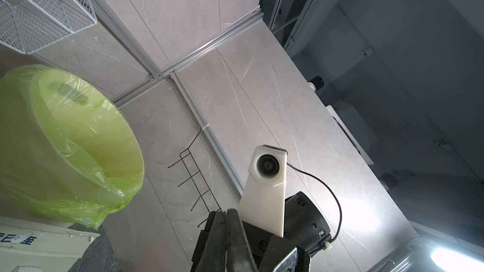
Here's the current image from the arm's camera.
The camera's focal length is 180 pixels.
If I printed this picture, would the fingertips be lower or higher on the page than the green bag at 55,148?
lower
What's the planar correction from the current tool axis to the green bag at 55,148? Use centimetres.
left by 22.9 and down by 5.1
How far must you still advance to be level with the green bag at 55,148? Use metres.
0.136
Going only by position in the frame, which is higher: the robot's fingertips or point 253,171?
point 253,171
